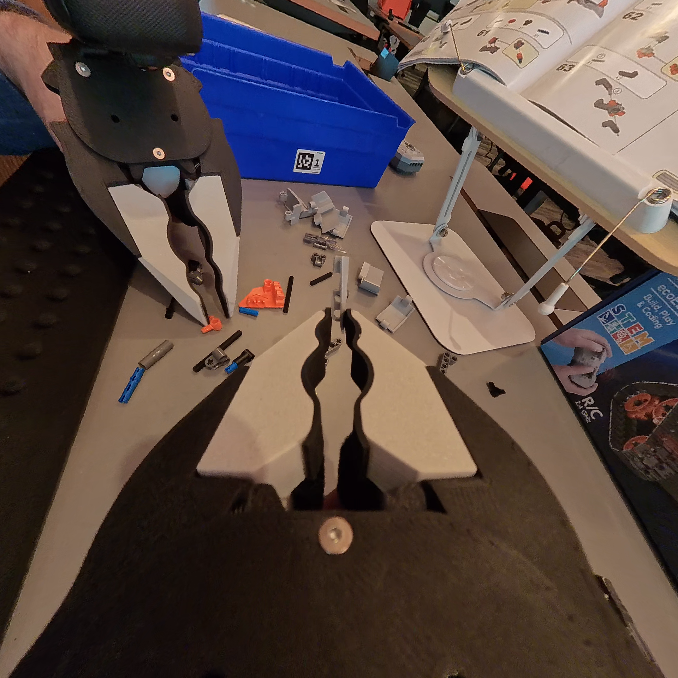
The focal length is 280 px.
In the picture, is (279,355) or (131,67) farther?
(131,67)

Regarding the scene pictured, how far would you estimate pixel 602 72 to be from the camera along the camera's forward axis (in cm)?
21.4

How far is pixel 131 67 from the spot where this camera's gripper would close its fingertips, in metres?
0.17

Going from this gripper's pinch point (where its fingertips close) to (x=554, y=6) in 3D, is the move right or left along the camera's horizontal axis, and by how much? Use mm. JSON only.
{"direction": "right", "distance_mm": 175}

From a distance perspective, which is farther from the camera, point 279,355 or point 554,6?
point 554,6

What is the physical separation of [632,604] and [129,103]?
1.522 feet

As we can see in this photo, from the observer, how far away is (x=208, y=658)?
0.122 ft

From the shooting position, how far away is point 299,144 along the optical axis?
0.35 metres

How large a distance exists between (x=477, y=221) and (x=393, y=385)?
545 millimetres

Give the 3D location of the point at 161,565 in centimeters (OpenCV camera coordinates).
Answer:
(-2.8, 3.6, 4.6)

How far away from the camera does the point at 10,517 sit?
126 millimetres

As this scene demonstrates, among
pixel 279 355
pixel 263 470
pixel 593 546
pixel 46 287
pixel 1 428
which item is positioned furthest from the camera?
pixel 593 546

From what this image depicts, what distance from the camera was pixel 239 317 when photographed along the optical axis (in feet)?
0.80

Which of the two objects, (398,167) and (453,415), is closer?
(453,415)

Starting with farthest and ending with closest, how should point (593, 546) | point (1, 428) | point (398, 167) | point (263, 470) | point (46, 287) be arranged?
1. point (398, 167)
2. point (593, 546)
3. point (46, 287)
4. point (1, 428)
5. point (263, 470)

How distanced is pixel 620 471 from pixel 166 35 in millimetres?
428

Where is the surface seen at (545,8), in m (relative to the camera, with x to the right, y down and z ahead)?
(0.170, -0.273, 0.235)

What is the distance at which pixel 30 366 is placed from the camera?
0.16 metres

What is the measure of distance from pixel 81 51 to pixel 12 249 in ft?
0.44

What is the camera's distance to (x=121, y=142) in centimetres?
16.0

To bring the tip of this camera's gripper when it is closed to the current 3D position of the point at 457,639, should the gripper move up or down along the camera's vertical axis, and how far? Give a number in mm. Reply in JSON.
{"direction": "down", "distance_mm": 56}

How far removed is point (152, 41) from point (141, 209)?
0.10 m

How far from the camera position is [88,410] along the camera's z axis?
172 mm

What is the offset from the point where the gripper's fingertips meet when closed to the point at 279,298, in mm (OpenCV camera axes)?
(-54, -22, 103)

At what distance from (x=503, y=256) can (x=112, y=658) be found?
0.56 m

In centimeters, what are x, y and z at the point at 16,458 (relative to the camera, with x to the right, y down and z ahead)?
(-15.4, 5.7, 13.5)

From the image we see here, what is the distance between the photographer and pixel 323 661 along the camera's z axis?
3.7cm
